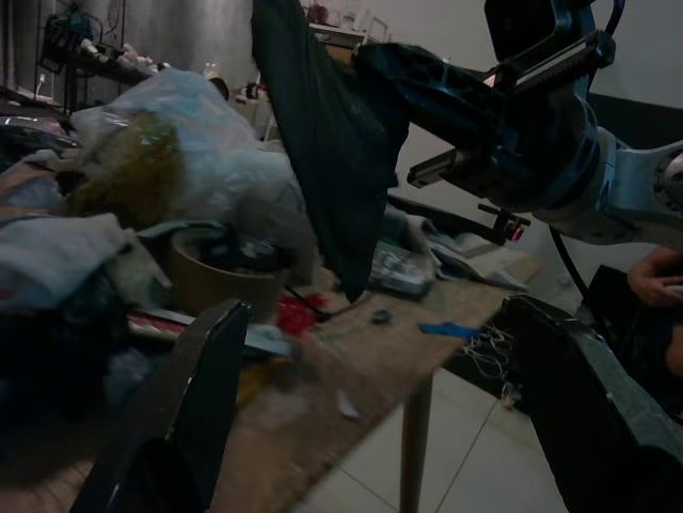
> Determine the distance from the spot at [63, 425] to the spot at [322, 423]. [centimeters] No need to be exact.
12
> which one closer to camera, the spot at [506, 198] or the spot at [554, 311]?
spot at [554, 311]
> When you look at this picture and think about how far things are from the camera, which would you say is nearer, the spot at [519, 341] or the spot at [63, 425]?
spot at [519, 341]
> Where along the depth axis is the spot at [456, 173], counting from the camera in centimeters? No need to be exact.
21
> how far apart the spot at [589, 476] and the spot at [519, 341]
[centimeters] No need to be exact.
3
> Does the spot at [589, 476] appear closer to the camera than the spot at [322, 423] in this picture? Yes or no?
yes
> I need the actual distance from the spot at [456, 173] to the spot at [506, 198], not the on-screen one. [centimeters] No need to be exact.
4
